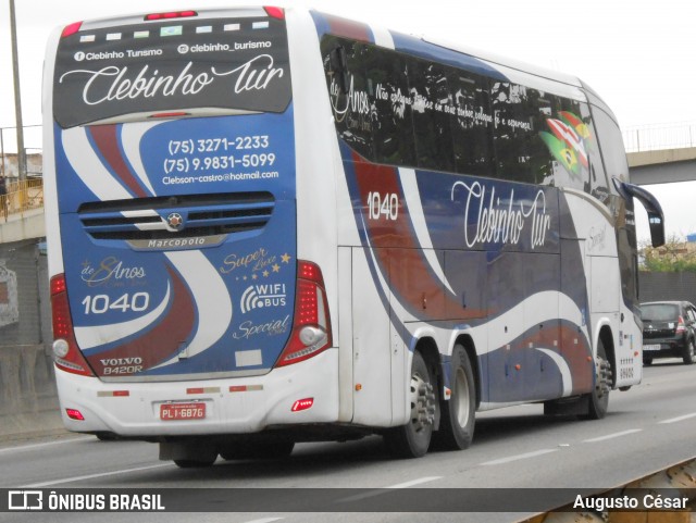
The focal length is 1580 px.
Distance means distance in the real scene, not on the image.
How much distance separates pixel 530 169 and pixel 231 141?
19.5ft

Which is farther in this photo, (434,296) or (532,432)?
(532,432)

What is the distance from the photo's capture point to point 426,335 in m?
15.0

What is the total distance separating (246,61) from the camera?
1330 cm

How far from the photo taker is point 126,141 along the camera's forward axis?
1341cm

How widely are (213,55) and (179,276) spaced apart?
1887mm

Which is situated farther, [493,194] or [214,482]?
[493,194]

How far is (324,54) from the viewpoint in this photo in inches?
529

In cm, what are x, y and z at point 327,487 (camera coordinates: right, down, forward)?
(-16, 180, 1258)

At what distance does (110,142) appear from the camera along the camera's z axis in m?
13.5

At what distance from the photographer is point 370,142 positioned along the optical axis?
14148 mm

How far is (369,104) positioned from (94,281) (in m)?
2.91

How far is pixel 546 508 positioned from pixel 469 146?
20.9 ft

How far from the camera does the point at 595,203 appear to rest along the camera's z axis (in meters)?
20.6

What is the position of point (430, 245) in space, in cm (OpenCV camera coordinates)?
(79, -16, 1532)

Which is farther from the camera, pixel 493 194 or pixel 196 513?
pixel 493 194

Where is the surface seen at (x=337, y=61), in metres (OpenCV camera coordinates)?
(-0.09, -1.73, 13.66)

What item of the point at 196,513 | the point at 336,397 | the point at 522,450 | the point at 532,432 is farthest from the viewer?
the point at 532,432

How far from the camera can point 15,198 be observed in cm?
6291

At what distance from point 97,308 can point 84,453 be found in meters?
4.61

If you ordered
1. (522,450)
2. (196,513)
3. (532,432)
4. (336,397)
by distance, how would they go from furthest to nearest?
(532,432)
(522,450)
(336,397)
(196,513)

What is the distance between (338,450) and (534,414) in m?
6.36

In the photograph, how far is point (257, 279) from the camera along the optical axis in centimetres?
1316
